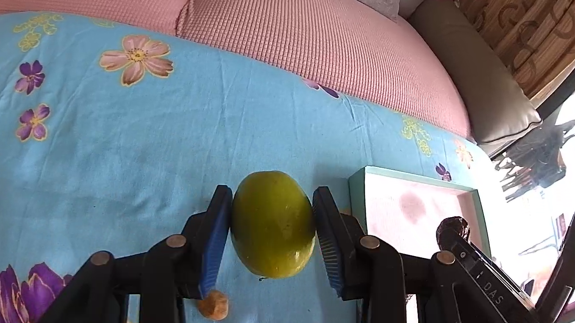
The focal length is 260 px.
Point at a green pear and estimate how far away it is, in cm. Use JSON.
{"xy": [273, 224], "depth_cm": 9.3}
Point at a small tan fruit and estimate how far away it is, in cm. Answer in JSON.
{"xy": [214, 305], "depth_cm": 15.2}
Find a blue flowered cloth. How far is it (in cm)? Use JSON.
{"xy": [95, 144], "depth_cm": 19.8}
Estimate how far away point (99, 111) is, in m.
0.215
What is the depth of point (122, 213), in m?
0.180
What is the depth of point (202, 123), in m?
0.256
